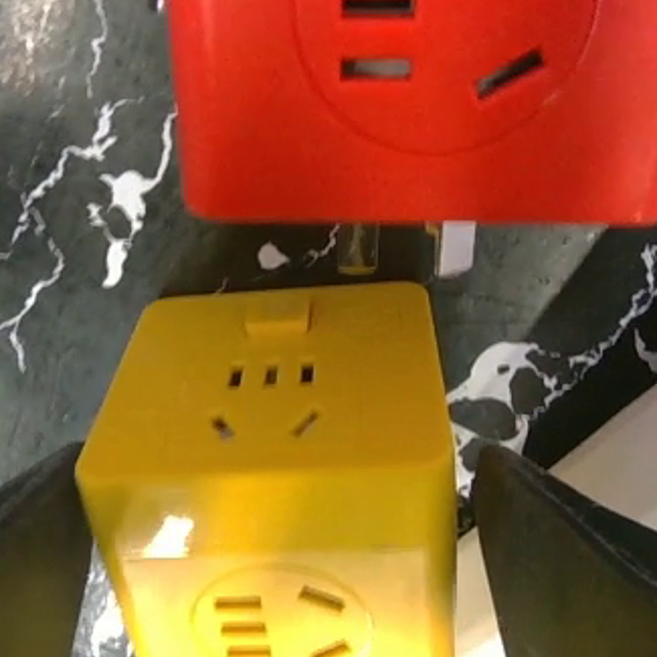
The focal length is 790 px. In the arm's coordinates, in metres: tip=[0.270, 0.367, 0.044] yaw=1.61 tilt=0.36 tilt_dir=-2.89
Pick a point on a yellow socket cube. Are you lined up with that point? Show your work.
Yellow socket cube: pixel (269, 461)
Spot straight below the gripper: (283, 461)
Error right in the image ≈ 0.001 m
Error up in the image ≈ 0.018 m
Image right, in the arm's axes = (cos(yaw), sin(yaw)) = (cos(1.61), sin(1.61)) = (-0.039, 0.999)
Image up, in the arm's axes = (-sin(yaw), cos(yaw)) = (-0.999, -0.039)
Move = error right * image right + error up * image up = 0.001 * (-0.039, 0.999) + 0.018 * (-0.999, -0.039) = (-0.018, 0.000) m
Target = tip + move = (0.270, 0.367) + (-0.018, 0.000) = (0.252, 0.367) m
Distance to move = sqrt((-0.018)^2 + 0.000^2) = 0.018 m
Lined up (within 0.02 m)? 0.018 < 0.02, so yes
